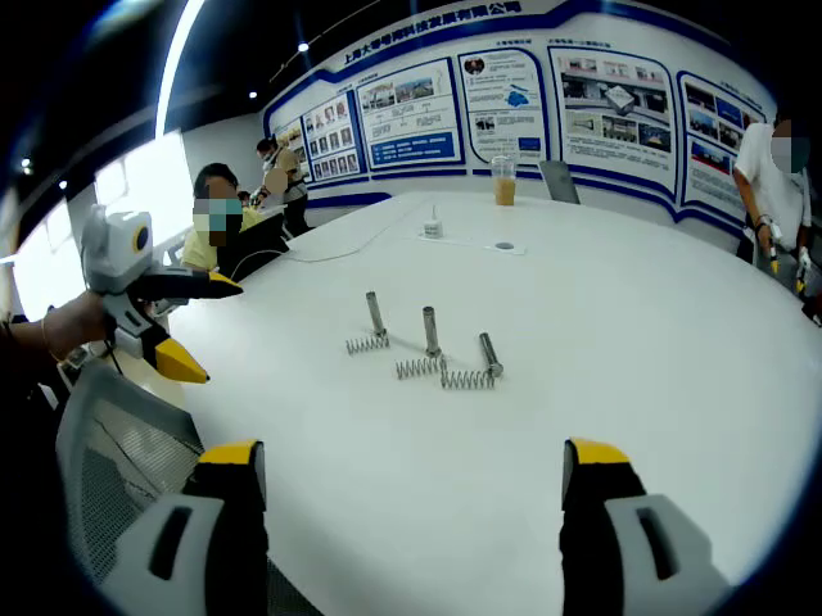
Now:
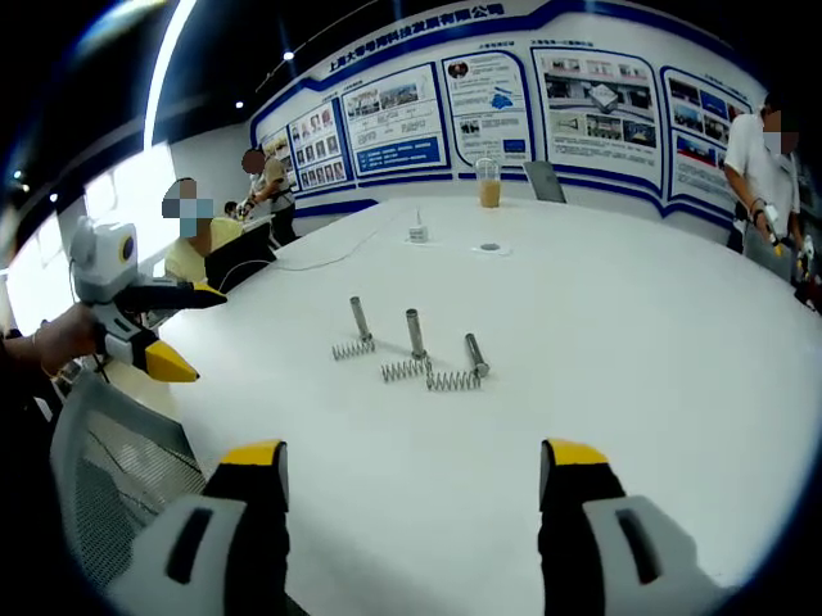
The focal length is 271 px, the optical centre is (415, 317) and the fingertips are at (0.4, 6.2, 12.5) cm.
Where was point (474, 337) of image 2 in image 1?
[489, 337]
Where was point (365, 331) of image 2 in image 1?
[380, 326]
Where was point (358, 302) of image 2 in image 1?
[374, 297]
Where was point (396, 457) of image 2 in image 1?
[408, 454]
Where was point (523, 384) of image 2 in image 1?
[536, 384]
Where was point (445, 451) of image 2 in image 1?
[457, 449]
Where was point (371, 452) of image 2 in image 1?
[383, 449]
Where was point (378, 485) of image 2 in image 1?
[388, 482]
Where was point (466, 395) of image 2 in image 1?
[480, 394]
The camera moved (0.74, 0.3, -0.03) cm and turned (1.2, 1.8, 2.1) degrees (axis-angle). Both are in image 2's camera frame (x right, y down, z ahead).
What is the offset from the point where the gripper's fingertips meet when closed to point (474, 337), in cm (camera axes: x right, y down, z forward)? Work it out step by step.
In image 1: (489, 337)
Lens distortion: small
Corrected for the turn = (489, 337) rotated by (-1.2, -1.8, -2.1) degrees = (481, 340)
Disparity in x = 481 - 474 = 7 px, too small to triangulate
Depth: about 29.2 cm
Right of the camera = (x - centre x) * depth / focal length = (474 - 415) * 29.2 / 271 = 6.4 cm
Down from the camera = (y - centre y) * depth / focal length = (337 - 317) * 29.2 / 271 = 2.2 cm
From the fingertips = (right, down, depth) - fingertips = (6.4, 2.2, 29.2) - (0.4, 6.2, 12.5) = (6.0, -4.0, 16.7) cm
Between the fingers? no
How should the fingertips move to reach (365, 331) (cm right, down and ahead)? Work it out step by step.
In image 1: (380, 326)
Lens distortion: small
Corrected for the turn = (380, 326) rotated by (-1.2, -1.8, -2.1) degrees = (372, 333)
Disparity in x = 372 - 365 = 7 px, too small to triangulate
Depth: about 32.8 cm
Right of the camera: about -6.2 cm
Down from the camera: about 1.8 cm
From the fingertips = (right, down, depth) - fingertips = (-6.2, 1.8, 32.8) - (0.4, 6.2, 12.5) = (-6.6, -4.4, 20.3) cm
Between the fingers? no
